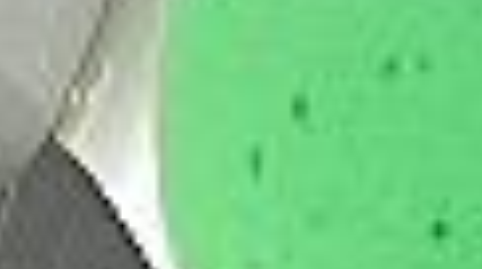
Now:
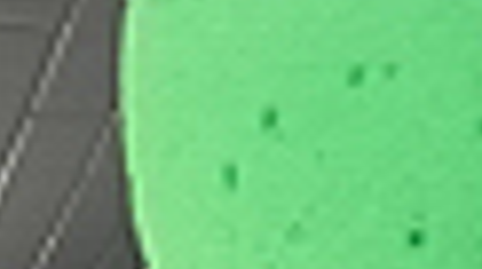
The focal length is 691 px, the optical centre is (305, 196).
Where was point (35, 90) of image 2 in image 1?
out of view
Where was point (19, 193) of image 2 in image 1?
out of view
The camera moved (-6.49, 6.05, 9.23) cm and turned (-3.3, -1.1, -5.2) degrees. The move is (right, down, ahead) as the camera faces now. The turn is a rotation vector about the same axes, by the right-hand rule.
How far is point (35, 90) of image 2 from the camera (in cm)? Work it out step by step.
Match in image 1: out of view, so can't triangulate
Depth by eye ≈ 57.1 cm
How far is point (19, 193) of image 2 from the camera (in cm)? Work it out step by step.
Match in image 1: out of view, so can't triangulate
Depth by eye ≈ 64.8 cm
